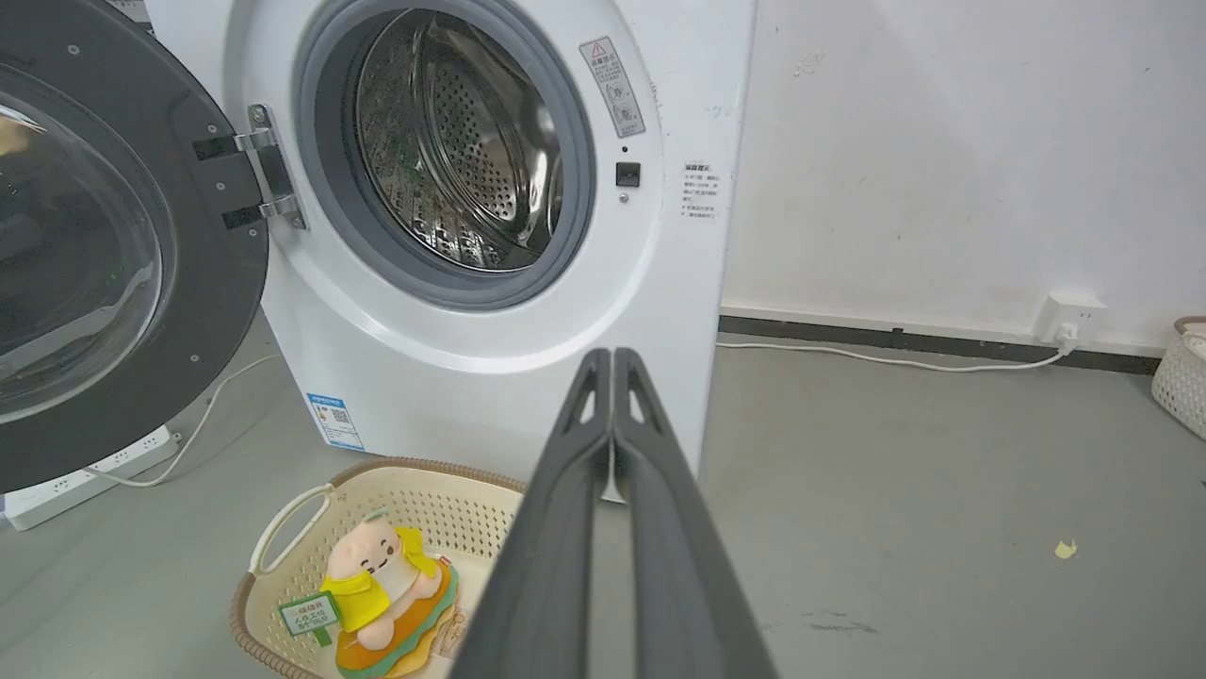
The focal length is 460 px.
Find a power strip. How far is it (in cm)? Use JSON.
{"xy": [139, 458], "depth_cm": 76.4}
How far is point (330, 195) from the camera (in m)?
0.523
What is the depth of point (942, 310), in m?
0.916
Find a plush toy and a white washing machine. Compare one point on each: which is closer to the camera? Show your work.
Plush toy: pixel (391, 586), depth: about 47.2 cm
White washing machine: pixel (437, 168), depth: about 73.3 cm
Comparison: 47.2 < 73.3
Closer: plush toy
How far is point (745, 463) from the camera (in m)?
0.749
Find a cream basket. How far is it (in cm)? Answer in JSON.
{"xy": [454, 501], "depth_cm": 57.9}
